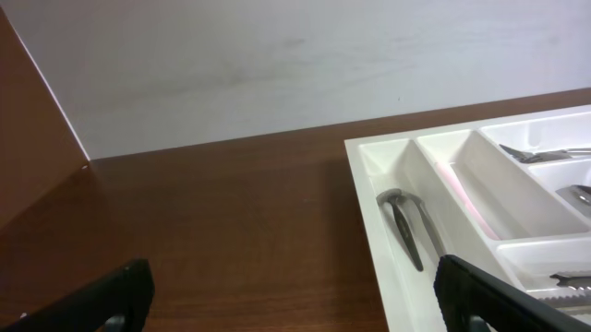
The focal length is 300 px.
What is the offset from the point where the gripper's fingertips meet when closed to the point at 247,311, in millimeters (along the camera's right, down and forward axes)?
(-44, 101, 183)

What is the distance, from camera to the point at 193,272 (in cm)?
33.1

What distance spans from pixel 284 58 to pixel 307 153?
19.1cm

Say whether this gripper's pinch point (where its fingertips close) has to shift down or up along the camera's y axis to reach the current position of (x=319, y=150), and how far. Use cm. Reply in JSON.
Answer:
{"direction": "up", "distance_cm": 6.1}

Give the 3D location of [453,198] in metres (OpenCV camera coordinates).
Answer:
(0.155, 0.032, 0.294)

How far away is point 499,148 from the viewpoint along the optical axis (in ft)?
1.157

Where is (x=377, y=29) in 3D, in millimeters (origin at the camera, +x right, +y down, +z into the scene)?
(145, -247, 536)

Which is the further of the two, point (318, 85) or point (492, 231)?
point (318, 85)

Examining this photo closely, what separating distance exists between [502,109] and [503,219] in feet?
1.063

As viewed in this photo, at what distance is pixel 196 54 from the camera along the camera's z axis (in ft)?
1.871

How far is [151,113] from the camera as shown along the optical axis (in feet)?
2.063

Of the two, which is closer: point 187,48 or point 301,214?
point 301,214

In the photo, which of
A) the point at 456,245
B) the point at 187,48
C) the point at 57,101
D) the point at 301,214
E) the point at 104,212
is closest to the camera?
the point at 456,245

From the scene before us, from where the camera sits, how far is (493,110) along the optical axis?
1.807 ft

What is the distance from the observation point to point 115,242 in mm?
401

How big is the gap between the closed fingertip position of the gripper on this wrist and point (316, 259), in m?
0.233

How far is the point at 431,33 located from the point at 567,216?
0.398 meters

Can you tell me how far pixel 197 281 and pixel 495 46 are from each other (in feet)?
2.035

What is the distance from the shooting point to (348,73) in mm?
575

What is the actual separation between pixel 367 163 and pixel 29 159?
611 mm

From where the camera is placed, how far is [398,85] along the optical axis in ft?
1.908

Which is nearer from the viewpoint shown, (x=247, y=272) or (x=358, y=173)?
(x=247, y=272)

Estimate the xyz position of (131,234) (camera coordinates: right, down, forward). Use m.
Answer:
(-0.226, 0.094, 0.409)

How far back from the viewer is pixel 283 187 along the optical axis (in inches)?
17.56

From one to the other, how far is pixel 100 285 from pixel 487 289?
0.094m

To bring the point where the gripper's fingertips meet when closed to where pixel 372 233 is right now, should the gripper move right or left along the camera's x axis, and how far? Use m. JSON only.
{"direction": "right", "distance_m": 0.070}

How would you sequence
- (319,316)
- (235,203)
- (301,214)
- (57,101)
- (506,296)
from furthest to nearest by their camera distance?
(57,101) > (235,203) > (301,214) > (319,316) > (506,296)
